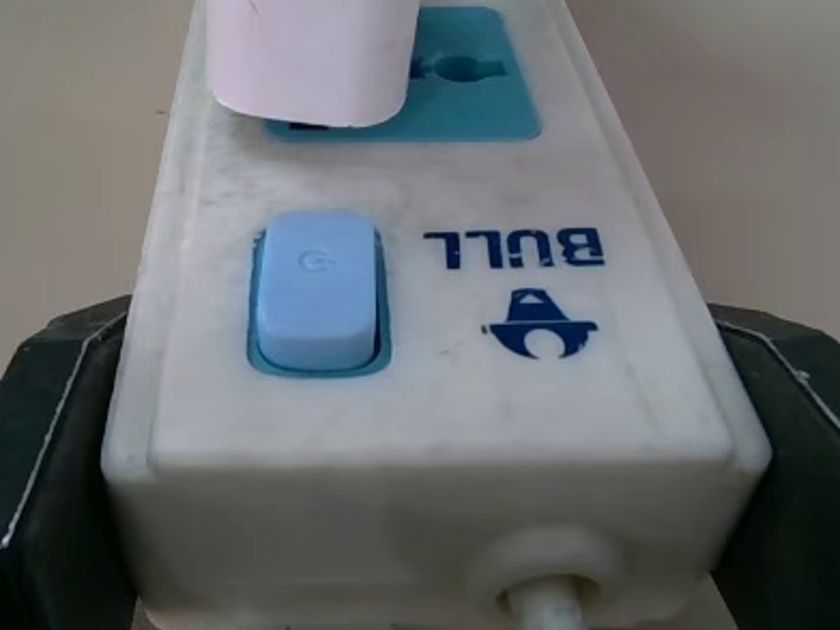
Viewing this photo on a small screen that starts at the top and scrolls down, which of the power strip or the blue switch comes into view last?
1: the blue switch
2: the power strip
2

Assuming the lens faces north, is the blue switch east or west of the power strip?
1: west
2: east
1

Which edge should a side-to-side scan start from, right or left, if the blue switch is meant to come ahead of the power strip?
1: left
2: right
1

